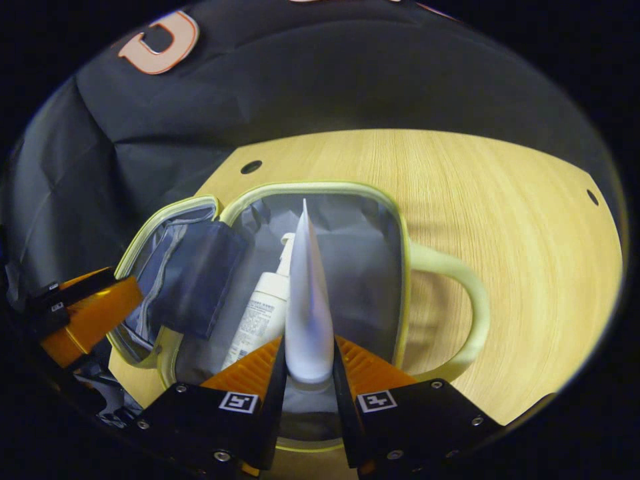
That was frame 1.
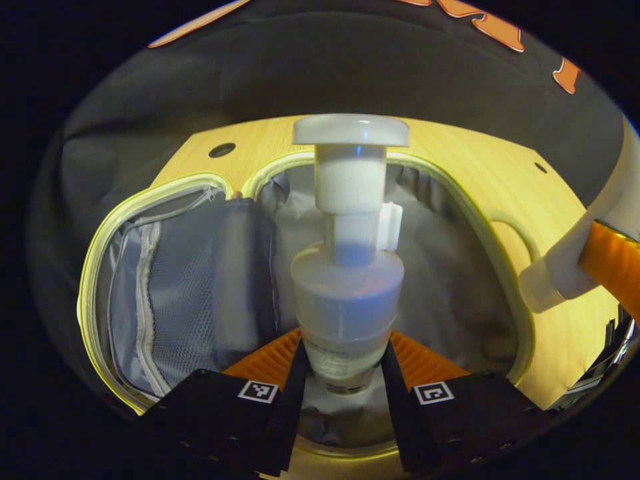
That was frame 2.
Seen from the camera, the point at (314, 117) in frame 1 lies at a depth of 389 millimetres.
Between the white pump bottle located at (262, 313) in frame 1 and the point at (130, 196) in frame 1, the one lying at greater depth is the point at (130, 196) in frame 1.
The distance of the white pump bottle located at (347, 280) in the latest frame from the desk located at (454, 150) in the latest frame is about 446 millimetres.
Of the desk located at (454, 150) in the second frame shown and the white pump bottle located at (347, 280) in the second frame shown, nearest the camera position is the white pump bottle.
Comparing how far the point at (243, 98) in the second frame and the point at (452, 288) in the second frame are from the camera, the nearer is the point at (452, 288) in the second frame.
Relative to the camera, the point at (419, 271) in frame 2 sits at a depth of 188 millimetres.
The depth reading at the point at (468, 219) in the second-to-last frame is 223 millimetres.
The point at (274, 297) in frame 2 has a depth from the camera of 183 millimetres.
